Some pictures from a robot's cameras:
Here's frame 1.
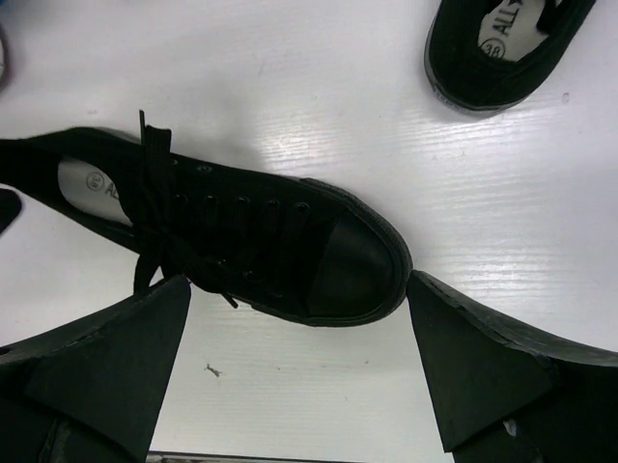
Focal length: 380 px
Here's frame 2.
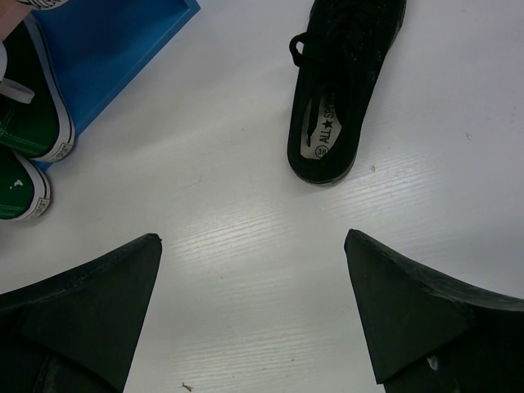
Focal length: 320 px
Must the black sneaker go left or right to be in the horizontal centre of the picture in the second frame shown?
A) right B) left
B
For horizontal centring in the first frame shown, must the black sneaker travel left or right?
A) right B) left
B
